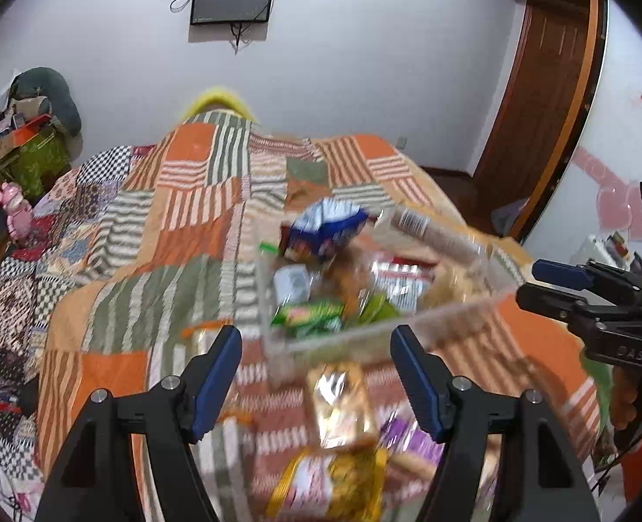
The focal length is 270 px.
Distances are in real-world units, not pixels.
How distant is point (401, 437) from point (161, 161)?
2.290ft

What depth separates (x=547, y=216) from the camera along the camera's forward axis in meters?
1.002

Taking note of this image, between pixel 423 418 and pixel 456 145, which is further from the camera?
pixel 456 145

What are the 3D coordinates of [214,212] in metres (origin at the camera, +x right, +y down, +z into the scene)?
(-0.207, -0.095, 0.491)

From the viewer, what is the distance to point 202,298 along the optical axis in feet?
0.932

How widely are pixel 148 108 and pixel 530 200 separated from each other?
2109 millimetres

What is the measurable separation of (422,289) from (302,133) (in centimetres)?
153.4

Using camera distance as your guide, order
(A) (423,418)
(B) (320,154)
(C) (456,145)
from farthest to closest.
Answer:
1. (C) (456,145)
2. (B) (320,154)
3. (A) (423,418)

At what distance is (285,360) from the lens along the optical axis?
18.9 cm

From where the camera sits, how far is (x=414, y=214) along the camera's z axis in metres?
0.278

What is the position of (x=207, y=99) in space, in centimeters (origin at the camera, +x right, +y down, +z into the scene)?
(-62.3, -89.3, 119.2)

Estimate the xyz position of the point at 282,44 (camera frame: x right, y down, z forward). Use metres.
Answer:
(-0.203, -1.169, 1.091)

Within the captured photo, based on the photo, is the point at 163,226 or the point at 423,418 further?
the point at 163,226

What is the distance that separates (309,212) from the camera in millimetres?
257

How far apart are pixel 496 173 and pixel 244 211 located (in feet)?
7.182

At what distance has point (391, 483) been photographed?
0.155 metres

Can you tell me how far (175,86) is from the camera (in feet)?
3.485

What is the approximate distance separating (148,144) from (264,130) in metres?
0.966

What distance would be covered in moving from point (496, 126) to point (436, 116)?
605 millimetres

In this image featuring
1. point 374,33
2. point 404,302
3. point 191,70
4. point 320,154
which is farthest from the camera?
point 374,33

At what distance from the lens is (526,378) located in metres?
0.219

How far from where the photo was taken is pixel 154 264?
329mm

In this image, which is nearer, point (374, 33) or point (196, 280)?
point (196, 280)
